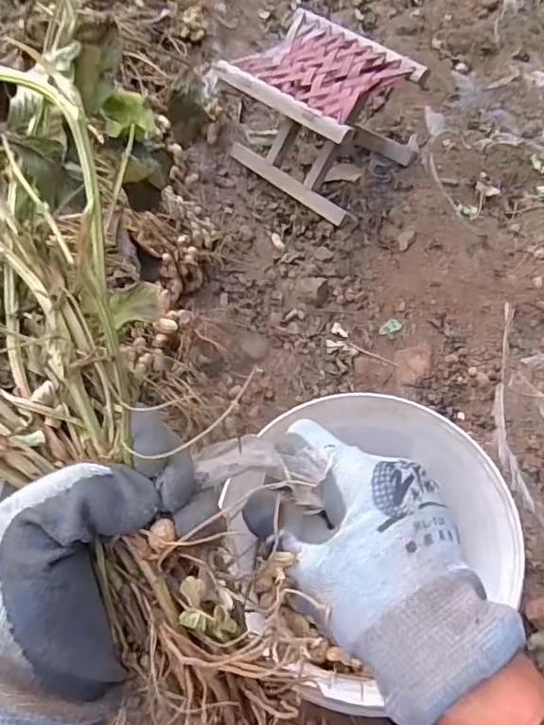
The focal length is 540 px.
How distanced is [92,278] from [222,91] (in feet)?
3.583

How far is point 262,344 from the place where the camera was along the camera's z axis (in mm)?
857

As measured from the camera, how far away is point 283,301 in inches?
35.34

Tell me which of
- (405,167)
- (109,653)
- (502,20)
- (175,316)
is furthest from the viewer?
(502,20)

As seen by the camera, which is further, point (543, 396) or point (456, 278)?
point (456, 278)

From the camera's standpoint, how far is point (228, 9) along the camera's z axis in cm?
131.9

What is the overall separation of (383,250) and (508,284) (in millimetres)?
209

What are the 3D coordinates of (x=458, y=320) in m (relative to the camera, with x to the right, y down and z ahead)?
(0.286, -0.064, 0.825)

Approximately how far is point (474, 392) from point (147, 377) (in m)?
0.456

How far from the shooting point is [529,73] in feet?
3.723

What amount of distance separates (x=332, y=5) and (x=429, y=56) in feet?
1.053

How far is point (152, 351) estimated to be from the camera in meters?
0.730

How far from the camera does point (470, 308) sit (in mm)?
844

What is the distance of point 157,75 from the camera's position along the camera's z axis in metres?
1.022

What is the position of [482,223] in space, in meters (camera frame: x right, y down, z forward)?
(0.374, -0.245, 0.957)

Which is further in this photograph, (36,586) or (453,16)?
(453,16)

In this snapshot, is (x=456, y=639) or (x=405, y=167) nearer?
(x=456, y=639)

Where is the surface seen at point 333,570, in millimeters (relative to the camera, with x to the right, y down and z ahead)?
(24, 83, 212)

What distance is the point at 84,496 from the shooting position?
184mm

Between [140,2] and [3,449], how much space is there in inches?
51.50

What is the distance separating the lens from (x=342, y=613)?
206 millimetres

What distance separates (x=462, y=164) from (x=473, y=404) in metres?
0.504

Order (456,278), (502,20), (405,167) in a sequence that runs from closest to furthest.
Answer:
(456,278) < (405,167) < (502,20)
